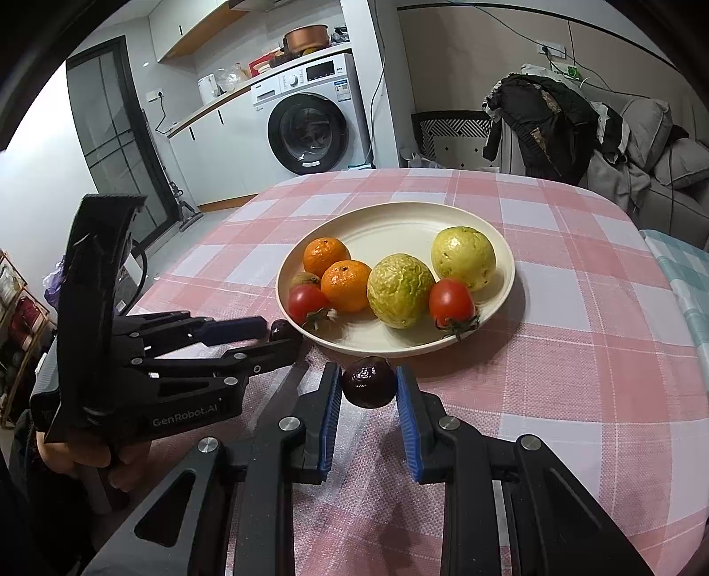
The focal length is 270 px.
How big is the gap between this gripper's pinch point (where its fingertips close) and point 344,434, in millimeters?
46

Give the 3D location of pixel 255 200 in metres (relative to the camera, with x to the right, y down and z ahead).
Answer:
(-0.226, -0.213, 0.488)

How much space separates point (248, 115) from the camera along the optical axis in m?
1.197

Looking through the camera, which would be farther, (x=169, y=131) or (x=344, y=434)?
(x=169, y=131)

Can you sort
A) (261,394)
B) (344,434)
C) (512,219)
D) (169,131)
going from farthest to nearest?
(169,131)
(512,219)
(261,394)
(344,434)

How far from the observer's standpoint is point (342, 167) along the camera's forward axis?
1.254 meters

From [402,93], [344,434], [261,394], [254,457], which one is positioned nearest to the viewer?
[254,457]

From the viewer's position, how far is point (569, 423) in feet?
0.392

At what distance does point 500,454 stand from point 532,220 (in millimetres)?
305

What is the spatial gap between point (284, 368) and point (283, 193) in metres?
0.402

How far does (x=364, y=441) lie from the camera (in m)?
0.143

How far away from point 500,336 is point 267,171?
1.735 meters

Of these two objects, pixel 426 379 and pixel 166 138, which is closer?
pixel 426 379

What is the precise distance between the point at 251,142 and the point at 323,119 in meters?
0.533

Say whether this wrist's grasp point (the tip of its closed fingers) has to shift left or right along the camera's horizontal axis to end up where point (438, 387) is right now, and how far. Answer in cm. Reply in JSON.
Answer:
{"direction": "right", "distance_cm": 4.3}

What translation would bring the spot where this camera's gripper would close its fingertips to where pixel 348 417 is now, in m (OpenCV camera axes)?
(-0.012, 0.031, 0.026)

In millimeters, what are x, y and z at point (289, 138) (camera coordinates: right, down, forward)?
(-414, -890, 1207)

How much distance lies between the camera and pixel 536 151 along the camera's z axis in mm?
672

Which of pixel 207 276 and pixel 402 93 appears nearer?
pixel 207 276

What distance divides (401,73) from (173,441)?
165.4 cm

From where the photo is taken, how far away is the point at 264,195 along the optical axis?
19.71 inches

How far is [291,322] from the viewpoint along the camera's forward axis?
18.0 centimetres

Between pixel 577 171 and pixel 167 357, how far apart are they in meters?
1.175

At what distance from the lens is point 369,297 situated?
0.175 metres

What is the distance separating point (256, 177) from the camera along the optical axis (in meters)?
1.550

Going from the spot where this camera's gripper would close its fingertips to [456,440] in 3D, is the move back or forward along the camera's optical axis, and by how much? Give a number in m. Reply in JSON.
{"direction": "back", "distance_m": 0.060}

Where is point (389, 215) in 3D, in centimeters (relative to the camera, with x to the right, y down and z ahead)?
(2.5, -10.1, 29.1)
